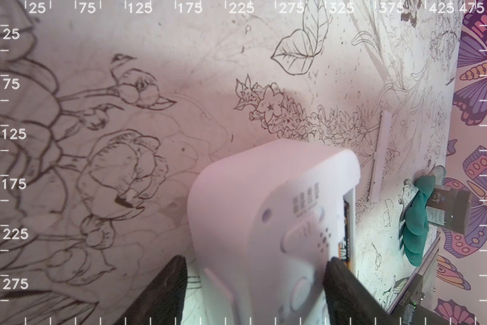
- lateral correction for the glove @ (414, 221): Right.
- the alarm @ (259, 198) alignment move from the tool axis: Right: 0.1 cm / up: 4.4 cm.
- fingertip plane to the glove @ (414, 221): 18.3 cm.
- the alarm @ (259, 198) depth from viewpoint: 6.8 cm.
